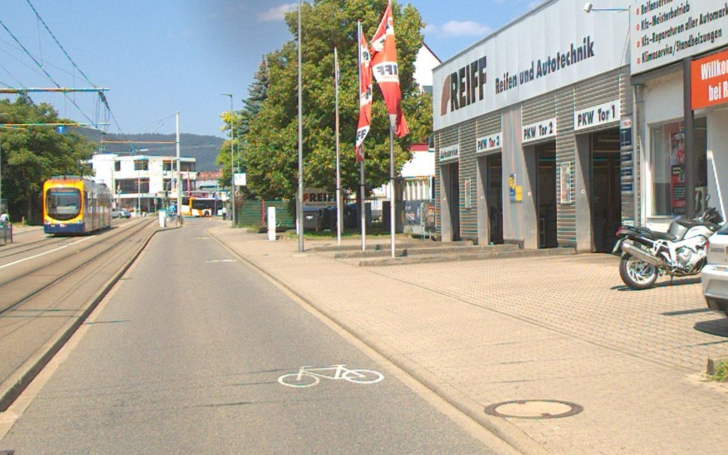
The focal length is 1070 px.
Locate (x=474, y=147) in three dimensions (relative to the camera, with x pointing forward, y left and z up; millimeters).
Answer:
(37911, -3928, 2693)

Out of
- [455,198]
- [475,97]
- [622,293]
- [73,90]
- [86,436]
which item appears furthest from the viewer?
[73,90]

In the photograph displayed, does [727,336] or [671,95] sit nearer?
[727,336]

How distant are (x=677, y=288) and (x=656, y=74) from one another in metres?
7.92

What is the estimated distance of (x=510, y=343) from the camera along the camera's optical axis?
11.6 m

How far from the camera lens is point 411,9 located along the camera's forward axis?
168 feet

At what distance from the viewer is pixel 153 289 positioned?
2255 centimetres

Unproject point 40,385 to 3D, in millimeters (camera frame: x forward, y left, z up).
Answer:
(10383, 3023, -1413)

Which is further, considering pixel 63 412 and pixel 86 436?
pixel 63 412

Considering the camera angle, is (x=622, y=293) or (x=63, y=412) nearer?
(x=63, y=412)

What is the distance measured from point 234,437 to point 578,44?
2192cm

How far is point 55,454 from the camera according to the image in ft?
24.1

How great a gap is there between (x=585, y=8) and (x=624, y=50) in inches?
107

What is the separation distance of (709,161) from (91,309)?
11914mm

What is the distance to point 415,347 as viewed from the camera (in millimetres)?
11650

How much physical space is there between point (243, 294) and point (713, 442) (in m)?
14.3

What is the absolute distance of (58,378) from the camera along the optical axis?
10.7 meters

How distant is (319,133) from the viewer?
49.4m

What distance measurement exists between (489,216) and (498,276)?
16.8 metres

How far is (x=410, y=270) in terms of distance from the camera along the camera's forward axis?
24.2 m

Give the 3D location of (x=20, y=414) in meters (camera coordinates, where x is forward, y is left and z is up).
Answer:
(8.82, 2.73, -1.42)

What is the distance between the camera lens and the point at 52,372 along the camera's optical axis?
11.3 meters

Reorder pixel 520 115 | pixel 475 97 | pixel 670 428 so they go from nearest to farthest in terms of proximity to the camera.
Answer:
pixel 670 428 < pixel 520 115 < pixel 475 97
